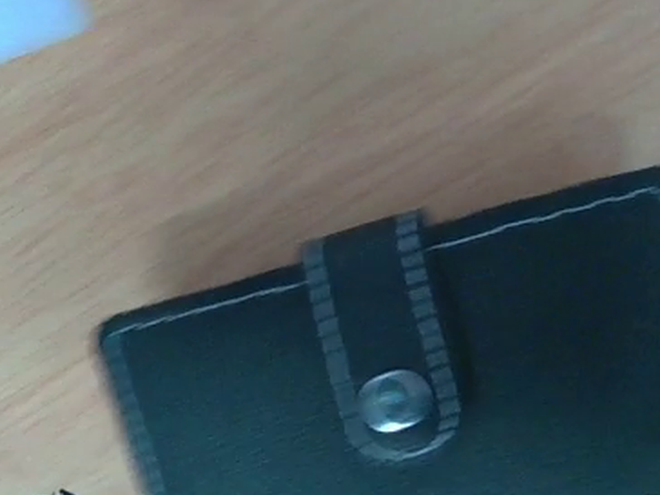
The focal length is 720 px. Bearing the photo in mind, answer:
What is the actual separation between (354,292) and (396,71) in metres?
0.045

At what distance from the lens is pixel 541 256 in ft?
0.360

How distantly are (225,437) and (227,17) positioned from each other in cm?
7.8

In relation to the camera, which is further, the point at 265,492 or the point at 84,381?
the point at 84,381

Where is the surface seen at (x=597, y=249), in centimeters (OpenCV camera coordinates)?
(4.1, 0.0, 10.8)

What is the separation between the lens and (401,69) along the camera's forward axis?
0.132 m

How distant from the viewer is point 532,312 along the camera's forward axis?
110 mm

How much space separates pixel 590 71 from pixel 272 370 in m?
0.076

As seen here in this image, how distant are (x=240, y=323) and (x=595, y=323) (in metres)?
0.058

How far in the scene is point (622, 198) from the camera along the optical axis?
0.107 meters

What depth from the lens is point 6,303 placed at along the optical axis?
6.13 inches

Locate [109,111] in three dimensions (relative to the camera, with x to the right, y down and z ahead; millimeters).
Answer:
(-44, -27, 145)

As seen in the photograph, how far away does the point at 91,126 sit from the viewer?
0.147 meters

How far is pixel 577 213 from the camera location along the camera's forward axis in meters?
0.108

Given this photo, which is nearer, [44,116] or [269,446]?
[269,446]

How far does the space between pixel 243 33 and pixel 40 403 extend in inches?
3.57

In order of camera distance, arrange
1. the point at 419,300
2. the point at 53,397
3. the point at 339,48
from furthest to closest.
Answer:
the point at 53,397
the point at 339,48
the point at 419,300

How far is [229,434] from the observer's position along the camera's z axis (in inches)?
4.86

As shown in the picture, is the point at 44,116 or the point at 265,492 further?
the point at 44,116

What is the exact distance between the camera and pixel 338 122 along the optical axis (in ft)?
0.446

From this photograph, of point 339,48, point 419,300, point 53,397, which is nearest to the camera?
point 419,300

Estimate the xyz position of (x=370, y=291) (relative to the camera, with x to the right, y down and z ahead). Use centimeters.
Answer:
(0.6, 0.7, 11.2)
